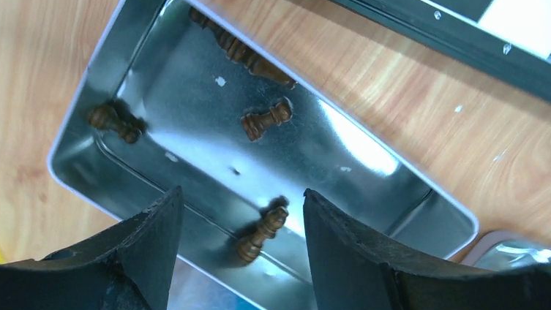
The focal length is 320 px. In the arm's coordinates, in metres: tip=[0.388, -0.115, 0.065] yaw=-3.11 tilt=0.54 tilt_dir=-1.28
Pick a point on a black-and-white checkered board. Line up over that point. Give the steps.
Black-and-white checkered board: pixel (502, 5)
Where the gripper would land: (256, 156)
Error right in the image ≈ 0.108 m
Error up in the image ≈ 0.085 m
Image right, in the arm's axes = (cos(yaw), sin(yaw)) = (cos(-3.11), sin(-3.11)) = (-1.000, -0.032)
Image up, in the arm's axes = (-sin(yaw), cos(yaw)) = (0.032, -1.000)
Move = error right × image right + error up × image up = 0.108 × (-1.000, -0.032) + 0.085 × (0.032, -1.000) = (-0.105, -0.088) m
New position = tip + move = (0.388, -0.115) + (-0.105, -0.088) = (0.283, -0.203) m
Length of the move = √((-0.105)² + (-0.088)²) = 0.137 m
Lined up to begin with (within 0.02 m)? 0.137 ≥ 0.02, so no
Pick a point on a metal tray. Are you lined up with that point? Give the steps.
Metal tray: pixel (159, 70)
Where the gripper would land: (256, 156)
Error right in the image ≈ -0.056 m
Error up in the image ≈ 0.051 m
Image right, in the arm's axes = (cos(yaw), sin(yaw)) = (cos(-3.11), sin(-3.11)) = (-1.000, -0.032)
Image up, in the arm's axes = (-sin(yaw), cos(yaw)) = (0.032, -1.000)
Move = error right × image right + error up × image up = -0.056 × (-1.000, -0.032) + 0.051 × (0.032, -1.000) = (0.058, -0.049) m
New position = tip + move = (0.388, -0.115) + (0.058, -0.049) = (0.446, -0.164) m
Length of the move = √(0.058² + (-0.049)²) = 0.076 m
Lined up (within 0.02 m)? 0.076 ≥ 0.02, so no
